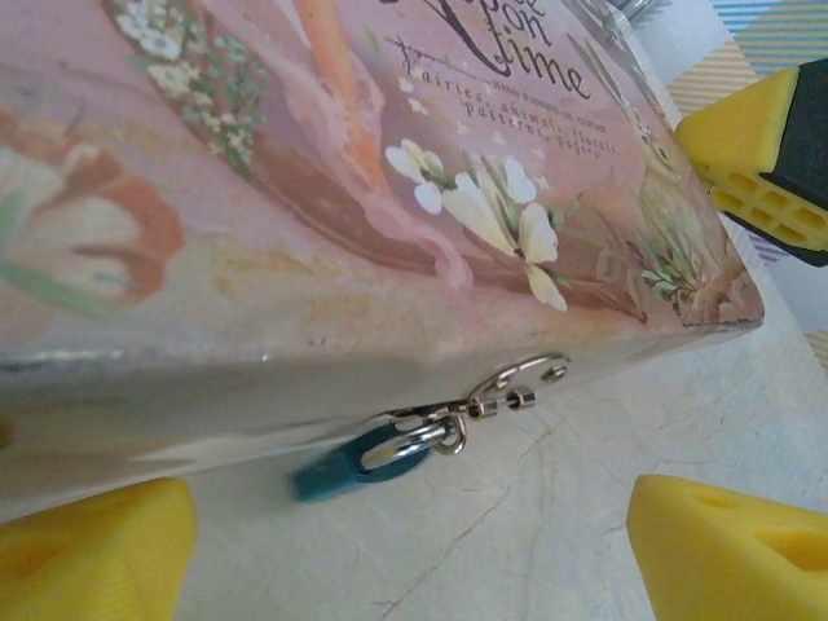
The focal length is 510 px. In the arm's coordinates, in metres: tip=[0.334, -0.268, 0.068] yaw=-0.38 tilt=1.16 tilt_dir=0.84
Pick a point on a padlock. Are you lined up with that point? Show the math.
Padlock: pixel (343, 470)
Where the gripper would land if lowered straight down: (289, 541)
Error right in the image ≈ 0.009 m
Error up in the image ≈ 0.016 m
Image right, in the arm's axes = (cos(yaw), sin(yaw)) = (cos(-0.38), sin(-0.38)) = (0.929, -0.371)
Image up, in the arm's axes = (-sin(yaw), cos(yaw)) = (0.371, 0.929)
Move = error right × image right + error up × image up = 0.009 × (0.929, -0.371) + 0.016 × (0.371, 0.929) = (0.014, 0.012) m
Goal = tip + move = (0.334, -0.268) + (0.014, 0.012) = (0.348, -0.256) m
Distance to move = √(0.014² + 0.012²) = 0.018 m
Lined up (within 0.02 m)? 0.018 < 0.02, so yes
